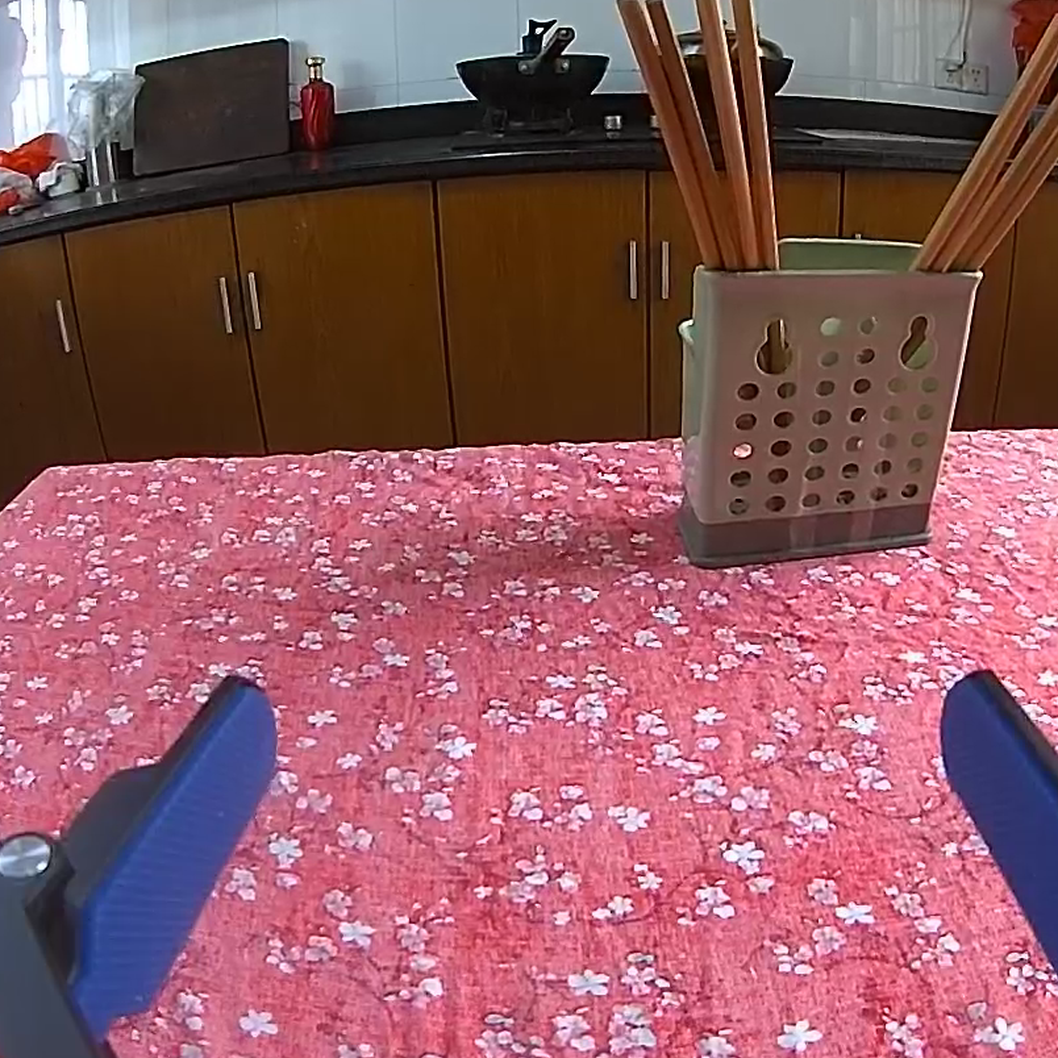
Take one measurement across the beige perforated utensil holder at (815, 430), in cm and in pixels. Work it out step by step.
Actual size ≈ 15.6 cm
Edges: (830, 240), (830, 553)
Size in the image = 553 - 240 = 313 px
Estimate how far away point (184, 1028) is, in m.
0.160
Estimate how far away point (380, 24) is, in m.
1.700
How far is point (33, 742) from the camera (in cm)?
25.3
